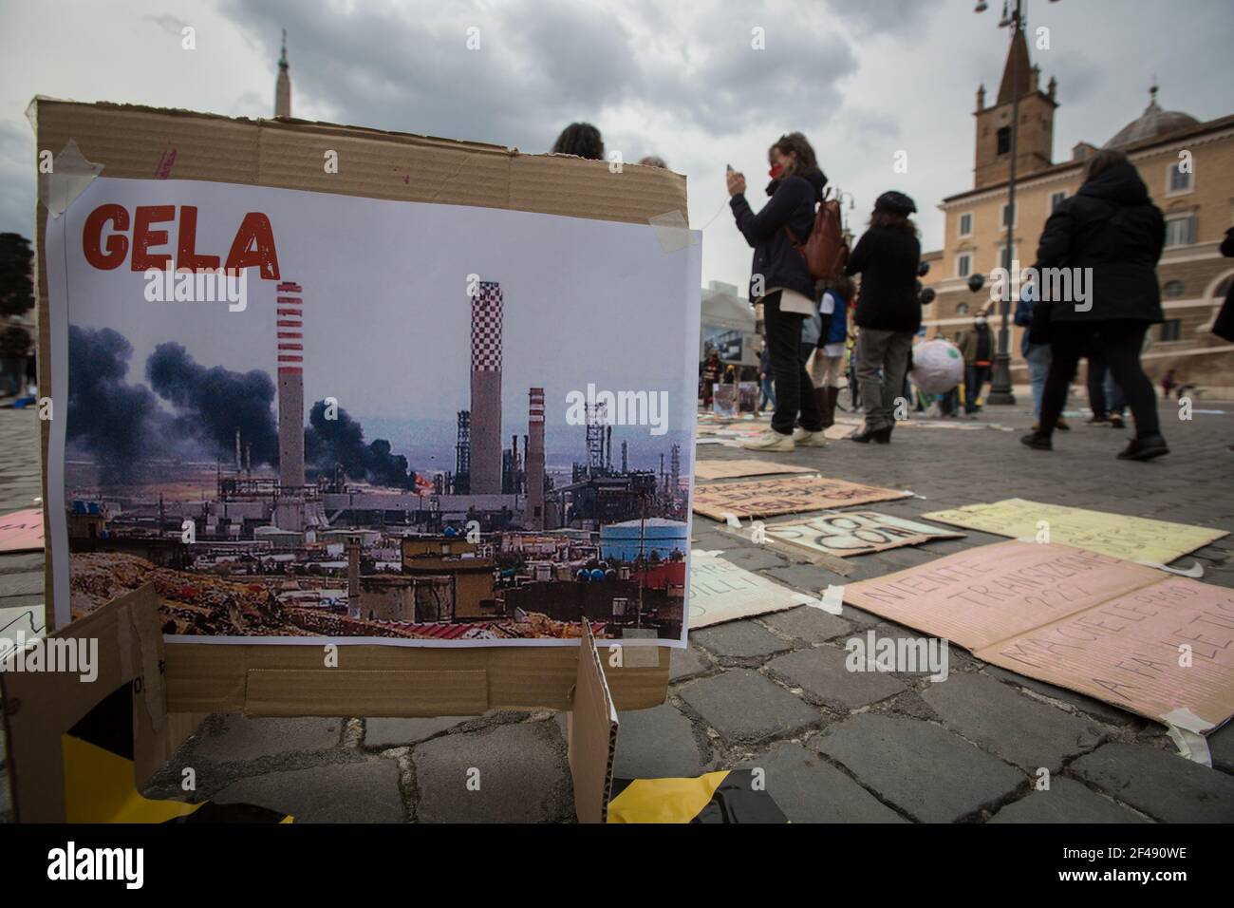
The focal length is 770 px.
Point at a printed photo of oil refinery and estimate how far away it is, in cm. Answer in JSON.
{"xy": [366, 501], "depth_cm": 50.3}
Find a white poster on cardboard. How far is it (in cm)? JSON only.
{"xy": [366, 419], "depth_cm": 50.0}
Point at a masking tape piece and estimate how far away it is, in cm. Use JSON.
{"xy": [65, 179], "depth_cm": 47.4}
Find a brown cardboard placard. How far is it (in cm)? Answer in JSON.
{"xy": [396, 181], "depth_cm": 49.5}
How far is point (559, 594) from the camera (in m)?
0.526
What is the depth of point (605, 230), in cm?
51.3
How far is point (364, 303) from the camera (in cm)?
49.6
